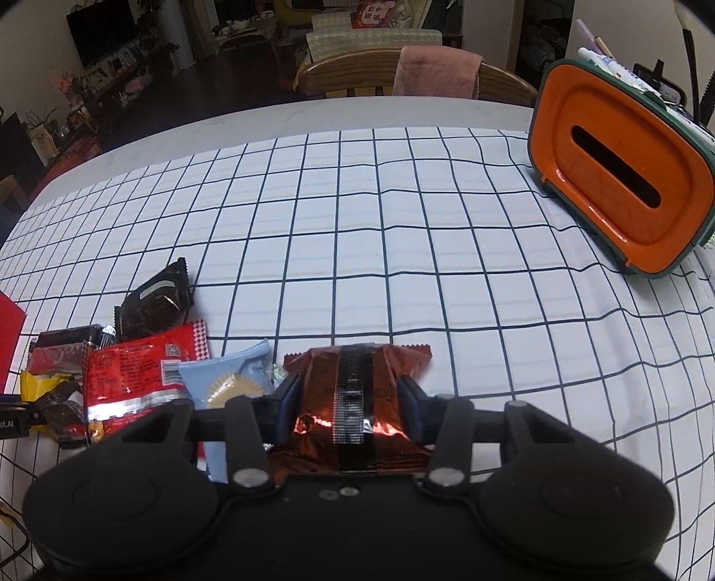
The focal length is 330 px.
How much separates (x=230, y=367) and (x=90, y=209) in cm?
37.6

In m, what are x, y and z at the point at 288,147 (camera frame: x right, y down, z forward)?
(-0.073, -0.184, 0.354)

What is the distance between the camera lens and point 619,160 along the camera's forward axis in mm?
186

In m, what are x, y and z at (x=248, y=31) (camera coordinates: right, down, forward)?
(-0.993, -2.638, 2.275)

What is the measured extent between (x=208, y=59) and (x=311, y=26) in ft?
4.73

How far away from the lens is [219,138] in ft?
1.28

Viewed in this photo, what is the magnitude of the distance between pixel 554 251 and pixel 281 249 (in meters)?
0.23

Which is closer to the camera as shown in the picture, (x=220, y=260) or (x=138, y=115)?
(x=220, y=260)

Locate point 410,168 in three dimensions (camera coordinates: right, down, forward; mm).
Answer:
(60, -138, 314)

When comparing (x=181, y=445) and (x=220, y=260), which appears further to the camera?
(x=220, y=260)

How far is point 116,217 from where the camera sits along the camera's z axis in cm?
32.3

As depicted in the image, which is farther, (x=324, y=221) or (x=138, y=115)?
(x=138, y=115)

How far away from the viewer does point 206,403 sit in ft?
0.57

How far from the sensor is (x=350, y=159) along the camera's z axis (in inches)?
12.95

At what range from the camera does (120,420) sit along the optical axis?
0.16 meters

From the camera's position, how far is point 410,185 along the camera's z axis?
0.30 meters

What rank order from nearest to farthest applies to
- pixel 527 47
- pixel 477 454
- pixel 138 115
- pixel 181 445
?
pixel 181 445
pixel 477 454
pixel 527 47
pixel 138 115

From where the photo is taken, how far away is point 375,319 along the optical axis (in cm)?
22.7

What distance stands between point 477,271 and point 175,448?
23.4 cm

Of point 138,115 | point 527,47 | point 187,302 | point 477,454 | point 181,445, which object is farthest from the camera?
point 138,115

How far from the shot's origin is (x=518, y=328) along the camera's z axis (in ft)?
0.70

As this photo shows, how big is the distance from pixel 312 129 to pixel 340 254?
21.6cm

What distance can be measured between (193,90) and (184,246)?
11.085 ft
